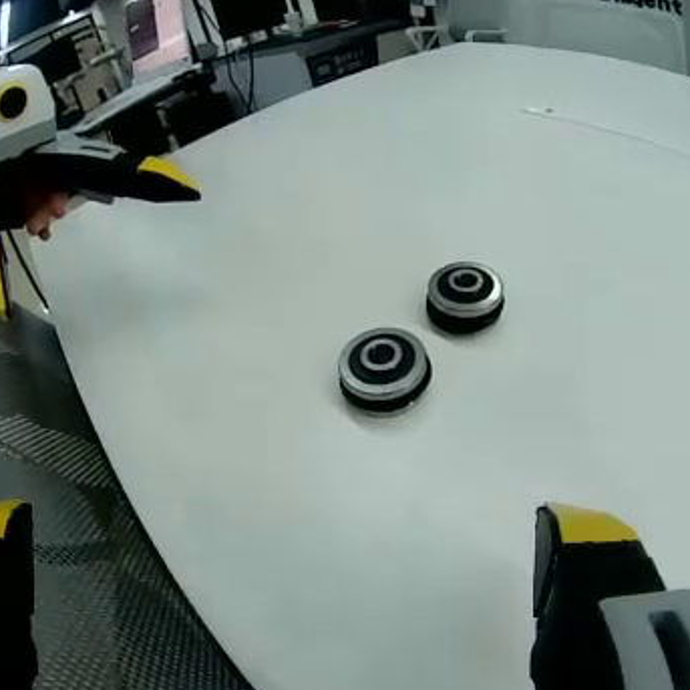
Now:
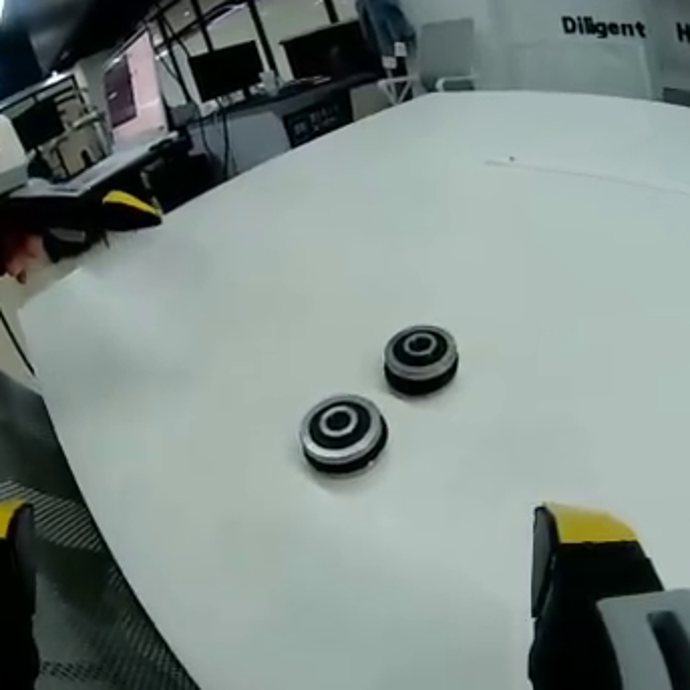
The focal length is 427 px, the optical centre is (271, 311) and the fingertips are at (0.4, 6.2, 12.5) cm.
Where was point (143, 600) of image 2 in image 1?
[155, 541]
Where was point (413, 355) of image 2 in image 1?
[458, 290]
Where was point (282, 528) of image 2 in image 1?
[315, 468]
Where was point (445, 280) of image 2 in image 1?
[482, 222]
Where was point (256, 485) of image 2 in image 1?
[288, 422]
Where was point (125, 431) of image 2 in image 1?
[147, 365]
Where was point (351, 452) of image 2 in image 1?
[393, 389]
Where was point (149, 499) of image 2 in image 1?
[170, 437]
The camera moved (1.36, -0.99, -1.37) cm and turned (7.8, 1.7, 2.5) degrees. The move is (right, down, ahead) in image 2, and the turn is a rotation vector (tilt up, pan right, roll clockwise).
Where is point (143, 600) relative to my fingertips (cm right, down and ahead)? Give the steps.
Same point in image 1: (155, 541)
Lens distortion: too large to triangulate
Estimated depth ≈ 16.6 cm
Right of the camera ≈ -6.2 cm
Down from the camera ≈ 14.1 cm
Offset = (right, down, depth) − fingertips = (-6.2, 14.1, 16.6) − (0.4, 6.2, 12.5) = (-6.6, 7.9, 4.1) cm
Between the fingers? no
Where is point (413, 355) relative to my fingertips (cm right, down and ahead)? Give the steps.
Same point in image 1: (458, 290)
Lens distortion: too large to triangulate
Estimated depth ≈ 22.5 cm
Right of the camera ≈ 7.8 cm
Down from the camera ≈ 2.4 cm
Offset = (right, down, depth) − fingertips = (7.8, 2.4, 22.5) − (0.4, 6.2, 12.5) = (7.4, -3.8, 10.0) cm
Between the fingers? no
